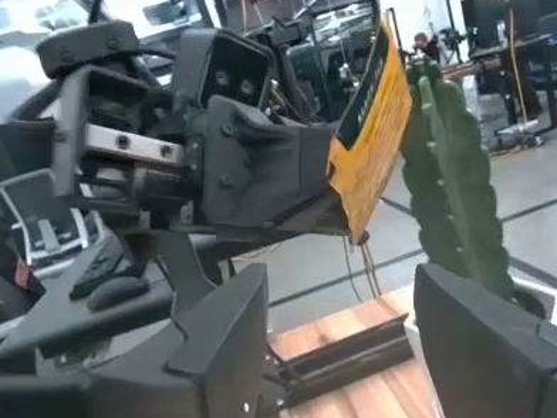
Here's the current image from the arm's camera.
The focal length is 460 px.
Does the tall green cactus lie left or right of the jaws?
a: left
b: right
b
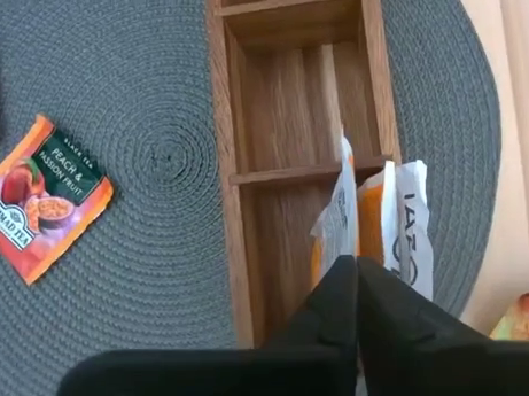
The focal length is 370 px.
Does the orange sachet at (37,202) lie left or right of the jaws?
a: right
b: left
b
